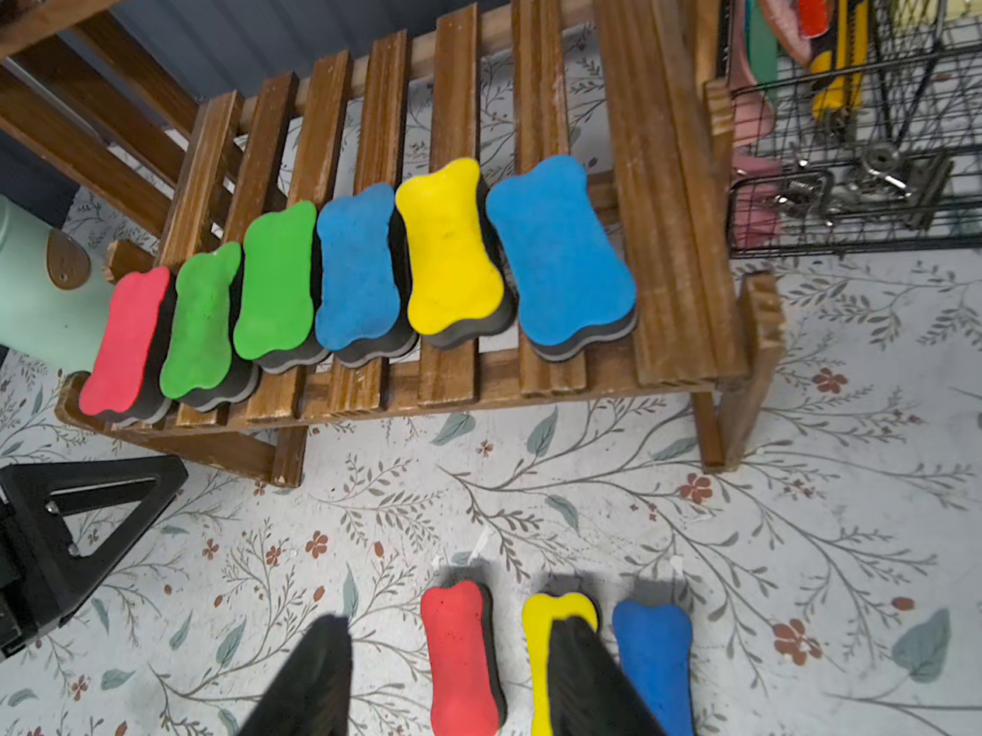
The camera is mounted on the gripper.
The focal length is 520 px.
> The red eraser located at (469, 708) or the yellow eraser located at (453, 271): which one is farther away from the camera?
red eraser
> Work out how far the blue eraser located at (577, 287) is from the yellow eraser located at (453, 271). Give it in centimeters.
4.8
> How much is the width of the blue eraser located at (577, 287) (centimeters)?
3.4
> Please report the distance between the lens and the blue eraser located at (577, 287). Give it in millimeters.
177
